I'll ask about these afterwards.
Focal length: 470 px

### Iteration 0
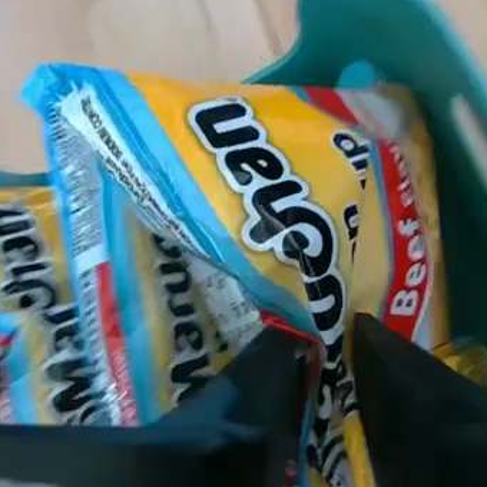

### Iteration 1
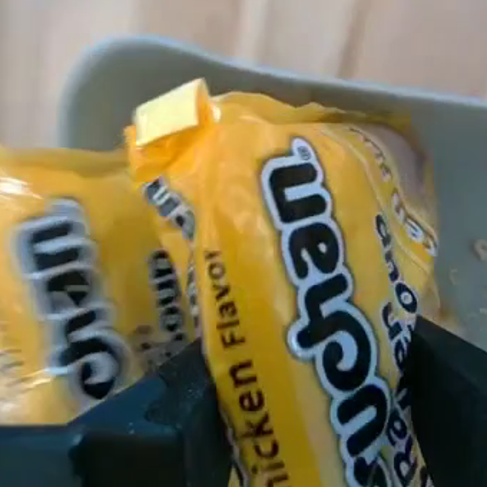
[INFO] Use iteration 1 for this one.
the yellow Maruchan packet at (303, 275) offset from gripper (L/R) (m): left: 0.006
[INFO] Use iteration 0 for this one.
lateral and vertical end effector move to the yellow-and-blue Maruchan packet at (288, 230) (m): left: 0.008 / up: 0.027
